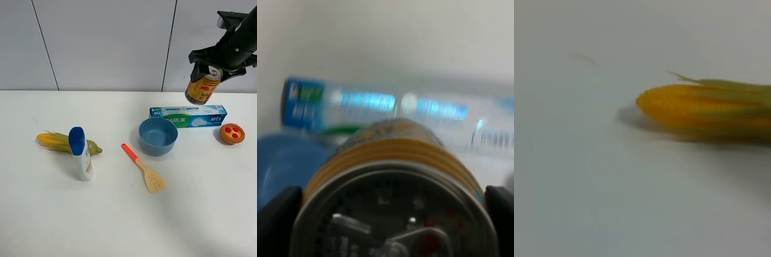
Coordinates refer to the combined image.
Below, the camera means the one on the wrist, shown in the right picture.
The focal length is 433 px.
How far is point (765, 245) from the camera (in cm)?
31.7
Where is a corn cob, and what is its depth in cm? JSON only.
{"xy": [748, 113], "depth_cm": 35.4}
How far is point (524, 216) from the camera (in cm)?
33.4
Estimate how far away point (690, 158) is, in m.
0.371
